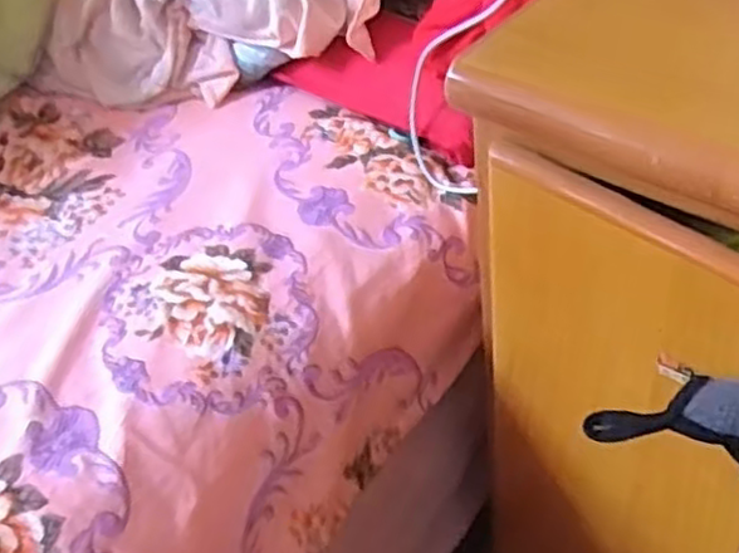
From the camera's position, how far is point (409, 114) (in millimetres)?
638

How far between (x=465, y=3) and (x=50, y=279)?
0.374 metres

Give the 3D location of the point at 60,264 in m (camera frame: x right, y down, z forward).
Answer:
(-0.215, -0.010, 0.631)

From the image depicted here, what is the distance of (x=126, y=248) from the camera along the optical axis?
2.048ft

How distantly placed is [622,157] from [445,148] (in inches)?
10.81

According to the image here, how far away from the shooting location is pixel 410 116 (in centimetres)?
63.8

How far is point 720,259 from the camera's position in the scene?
381mm

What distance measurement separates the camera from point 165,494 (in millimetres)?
506

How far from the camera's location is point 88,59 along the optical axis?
0.806 metres

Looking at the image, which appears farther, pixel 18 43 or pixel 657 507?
pixel 18 43

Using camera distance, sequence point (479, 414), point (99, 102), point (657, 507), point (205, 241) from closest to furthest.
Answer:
point (657, 507), point (205, 241), point (479, 414), point (99, 102)

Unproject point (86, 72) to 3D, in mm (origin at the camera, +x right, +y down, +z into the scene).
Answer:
(-258, -189, 806)

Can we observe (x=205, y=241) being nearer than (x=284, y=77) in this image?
Yes

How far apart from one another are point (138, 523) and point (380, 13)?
43.9cm

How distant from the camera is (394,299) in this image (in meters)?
0.586

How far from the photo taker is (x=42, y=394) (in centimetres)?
53.6

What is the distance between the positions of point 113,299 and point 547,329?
0.287 m

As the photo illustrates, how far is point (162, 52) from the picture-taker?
0.766m

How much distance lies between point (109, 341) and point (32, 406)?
2.32 inches

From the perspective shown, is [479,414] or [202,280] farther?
[479,414]

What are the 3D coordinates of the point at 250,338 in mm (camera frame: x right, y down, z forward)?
(-73, 39, 552)

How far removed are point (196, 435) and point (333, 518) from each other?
0.387 feet

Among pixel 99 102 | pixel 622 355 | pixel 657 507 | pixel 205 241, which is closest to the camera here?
pixel 622 355
